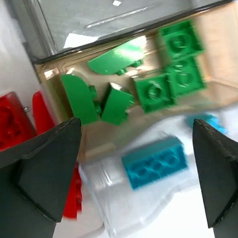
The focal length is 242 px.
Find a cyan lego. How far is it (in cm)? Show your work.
Pixel: (155, 161)
Opposite edges: (125, 173), (183, 149)
Size in the image = sqrt((183 - 125)^2 + (173 - 149)^2) = 63 px
Real size ≈ 6.4 cm
Depth = focal length * real size / size in the image = 242 * 6.4 / 63 = 24.6 cm
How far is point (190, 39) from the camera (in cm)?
21.3
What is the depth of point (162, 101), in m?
0.224
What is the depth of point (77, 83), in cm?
20.6
